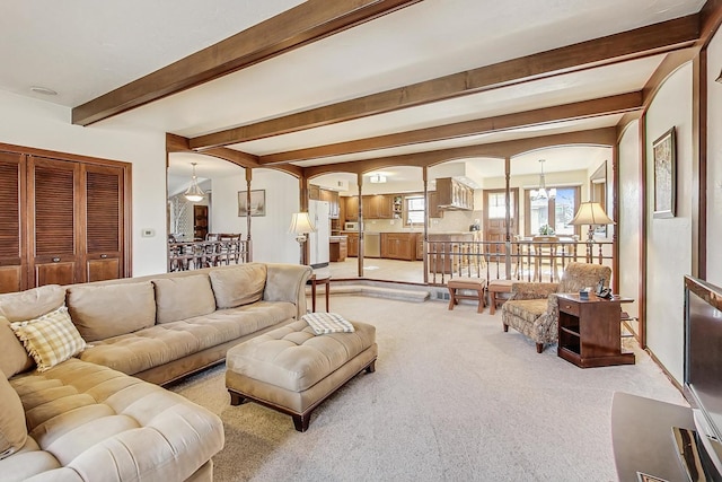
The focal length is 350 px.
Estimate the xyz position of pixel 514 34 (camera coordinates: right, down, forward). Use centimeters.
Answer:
(111, -149, 251)

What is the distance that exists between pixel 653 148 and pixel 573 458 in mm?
2949

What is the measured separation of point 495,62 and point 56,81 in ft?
13.6

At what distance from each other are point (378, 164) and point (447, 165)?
1793mm

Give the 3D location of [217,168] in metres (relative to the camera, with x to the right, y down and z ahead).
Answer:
(-3.29, -1.65, 7.96)

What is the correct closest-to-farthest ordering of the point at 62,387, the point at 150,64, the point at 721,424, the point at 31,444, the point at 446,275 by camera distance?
the point at 721,424 → the point at 31,444 → the point at 62,387 → the point at 150,64 → the point at 446,275

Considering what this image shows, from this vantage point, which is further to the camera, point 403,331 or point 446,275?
point 446,275

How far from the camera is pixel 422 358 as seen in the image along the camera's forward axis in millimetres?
3336

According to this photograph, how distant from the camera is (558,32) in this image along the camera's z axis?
2.50m

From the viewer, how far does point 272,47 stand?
232cm

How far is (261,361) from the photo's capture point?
7.51ft

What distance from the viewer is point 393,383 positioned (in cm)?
279

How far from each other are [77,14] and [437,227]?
28.8 feet

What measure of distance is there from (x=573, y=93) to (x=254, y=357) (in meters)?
4.09

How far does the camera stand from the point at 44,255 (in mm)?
4016

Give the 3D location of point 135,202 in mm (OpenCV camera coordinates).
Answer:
(-3139, -535, 4859)

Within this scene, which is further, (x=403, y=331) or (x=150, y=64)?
(x=403, y=331)

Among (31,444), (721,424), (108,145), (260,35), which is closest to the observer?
(721,424)

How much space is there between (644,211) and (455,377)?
103 inches

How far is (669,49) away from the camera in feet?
7.97

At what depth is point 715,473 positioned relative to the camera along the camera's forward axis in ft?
3.26

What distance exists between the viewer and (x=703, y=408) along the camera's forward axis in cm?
112

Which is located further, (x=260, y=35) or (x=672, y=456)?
(x=260, y=35)
